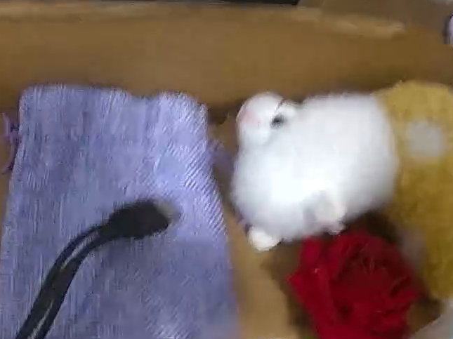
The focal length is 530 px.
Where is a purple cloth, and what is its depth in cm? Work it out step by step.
Position in the image: (93, 149)
Edges: (1, 237), (230, 262)
Size in the image = sqrt((230 - 1)**2 + (262 - 237)**2) = 230 px
Real size ~ 9.4 cm
Depth = focal length * real size / size in the image = 530 * 9.4 / 230 = 21.7 cm
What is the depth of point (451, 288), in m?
0.211
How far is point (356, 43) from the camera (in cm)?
21.7
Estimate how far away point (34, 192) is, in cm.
20.3
